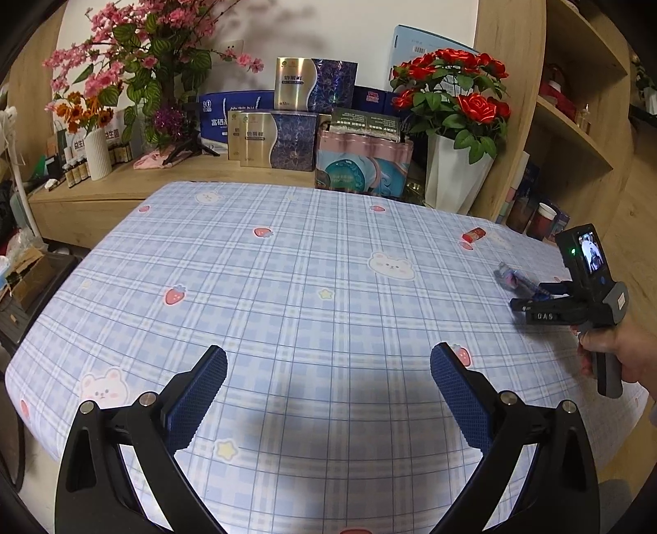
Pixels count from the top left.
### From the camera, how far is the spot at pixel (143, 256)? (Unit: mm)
Its depth is about 292 millimeters.

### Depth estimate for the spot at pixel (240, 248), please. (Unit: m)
Its depth is about 0.331 meters.

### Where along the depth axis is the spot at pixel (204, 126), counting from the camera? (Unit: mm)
679 millimeters or so.

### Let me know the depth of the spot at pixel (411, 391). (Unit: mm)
204 millimeters or so.

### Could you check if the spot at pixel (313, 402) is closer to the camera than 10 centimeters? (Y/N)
N

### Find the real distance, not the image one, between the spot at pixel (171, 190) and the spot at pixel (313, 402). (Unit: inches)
They're about 20.1 inches apart.

